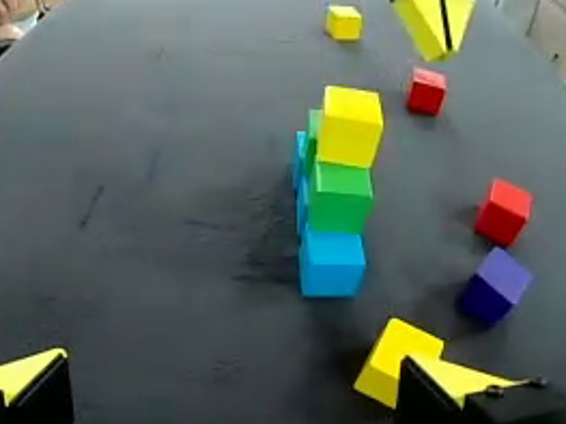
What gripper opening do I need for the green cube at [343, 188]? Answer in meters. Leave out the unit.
0.033

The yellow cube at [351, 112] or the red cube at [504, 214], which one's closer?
yellow cube

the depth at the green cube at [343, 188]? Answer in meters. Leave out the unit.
0.224

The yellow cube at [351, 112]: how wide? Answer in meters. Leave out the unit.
0.032

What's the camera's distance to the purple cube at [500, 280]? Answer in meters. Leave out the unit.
0.220

